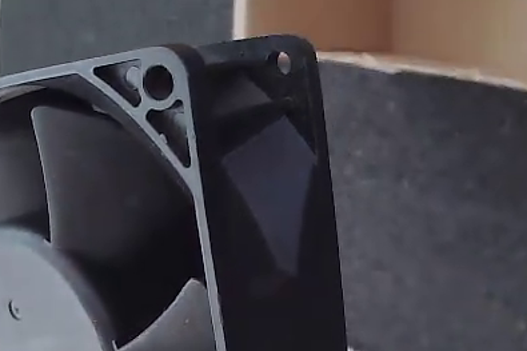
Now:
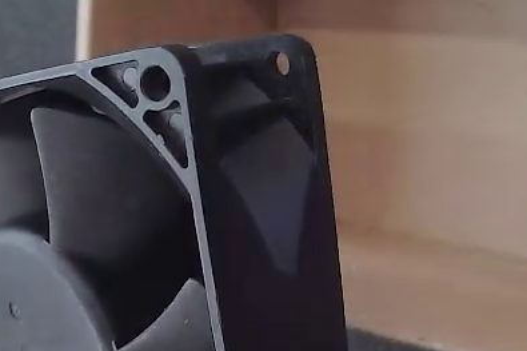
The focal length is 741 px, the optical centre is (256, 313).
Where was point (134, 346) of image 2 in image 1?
moved
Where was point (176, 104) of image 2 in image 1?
moved
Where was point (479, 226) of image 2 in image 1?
out of view
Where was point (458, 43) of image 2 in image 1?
out of view
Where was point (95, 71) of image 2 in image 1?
on the gripper
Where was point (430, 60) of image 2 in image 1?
out of view
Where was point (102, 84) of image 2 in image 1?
on the gripper
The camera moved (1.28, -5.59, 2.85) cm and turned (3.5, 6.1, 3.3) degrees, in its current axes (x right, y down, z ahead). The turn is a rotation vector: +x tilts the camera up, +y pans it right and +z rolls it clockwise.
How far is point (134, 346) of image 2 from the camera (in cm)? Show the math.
Same point in image 1: it moved, so can't triangulate
Depth by eye ≈ 14.2 cm
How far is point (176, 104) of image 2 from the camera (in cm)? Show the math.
Same point in image 1: it moved, so can't triangulate
Depth by eye ≈ 11.5 cm
